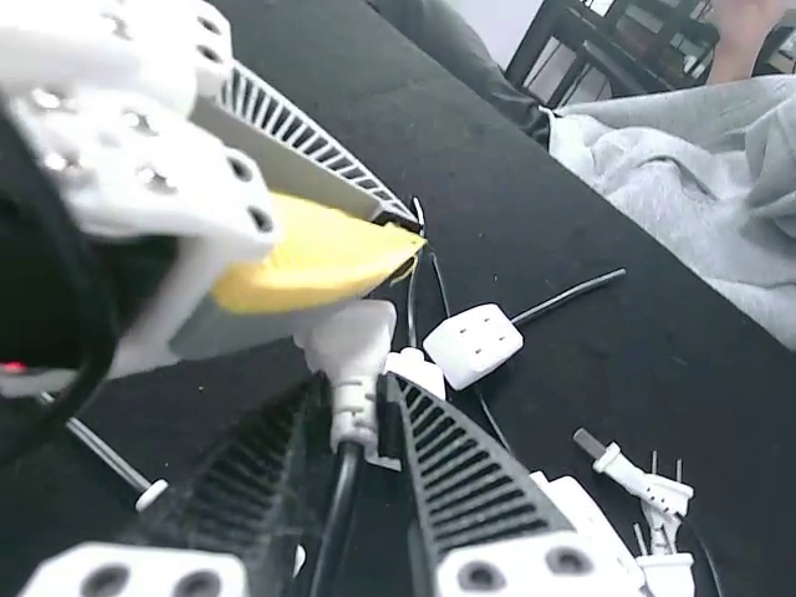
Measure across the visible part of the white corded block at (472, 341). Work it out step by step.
Real size: about 3.1 cm
Endpoints: (453, 316), (493, 369)
Apparent size = sqrt((493 - 453)^2 + (369 - 316)^2) = 66 px
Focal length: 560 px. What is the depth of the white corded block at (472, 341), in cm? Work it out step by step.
Depth = focal length * real size / apparent size = 560 * 3.1 / 66 = 26.3 cm
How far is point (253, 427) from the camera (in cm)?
10.3
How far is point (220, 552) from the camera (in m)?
0.078
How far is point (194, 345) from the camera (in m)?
0.085
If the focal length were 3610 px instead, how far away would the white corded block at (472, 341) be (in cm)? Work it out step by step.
Depth = focal length * real size / apparent size = 3610 * 3.1 / 66 = 169.6 cm
